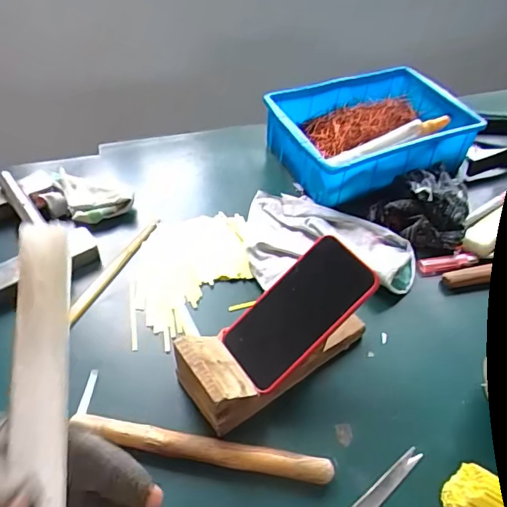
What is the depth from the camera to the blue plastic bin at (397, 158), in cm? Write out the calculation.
Edges: (274, 155), (477, 113)
Real size across the view ≈ 33.5 cm
Size in pixels = √((477 - 274)² + (155 - 113)²) = 207 px
Focal length ≈ 490 px
Depth = focal length · real size / size in pixels = 490 · 33.5 / 207 = 79.3 cm
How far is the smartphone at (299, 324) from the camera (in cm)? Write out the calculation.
Edges: (240, 368), (357, 256)
Real size across the view ≈ 16.5 cm
Size in pixels = √((357 - 240)² + (368 - 256)²) = 162 px
Depth = focal length · real size / size in pixels = 490 · 16.5 / 162 = 49.9 cm
